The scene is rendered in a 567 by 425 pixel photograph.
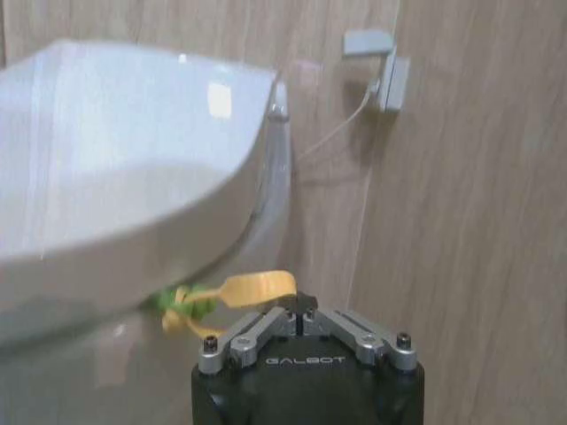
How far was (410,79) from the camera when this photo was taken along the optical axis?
2.061 feet

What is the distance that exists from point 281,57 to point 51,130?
58.8cm

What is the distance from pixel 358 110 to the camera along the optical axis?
2.578 ft

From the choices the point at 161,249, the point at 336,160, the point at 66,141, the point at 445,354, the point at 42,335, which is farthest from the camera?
the point at 336,160

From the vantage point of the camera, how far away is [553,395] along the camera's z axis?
0.819 feet

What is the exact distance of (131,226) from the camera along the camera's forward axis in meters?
0.20

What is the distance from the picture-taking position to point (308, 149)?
79.9cm

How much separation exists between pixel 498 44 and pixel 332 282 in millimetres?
583

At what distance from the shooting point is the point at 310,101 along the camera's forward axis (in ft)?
2.58

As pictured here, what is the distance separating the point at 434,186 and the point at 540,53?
0.20m

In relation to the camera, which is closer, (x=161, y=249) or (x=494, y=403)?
(x=161, y=249)

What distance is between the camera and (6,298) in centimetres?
16.0

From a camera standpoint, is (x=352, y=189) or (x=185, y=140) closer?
(x=185, y=140)

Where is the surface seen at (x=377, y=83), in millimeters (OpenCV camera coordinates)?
(212, -236, 665)

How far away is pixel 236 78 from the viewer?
446 millimetres

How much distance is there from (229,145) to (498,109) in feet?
1.11

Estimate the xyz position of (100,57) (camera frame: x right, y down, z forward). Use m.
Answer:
(-0.278, -0.179, 0.420)
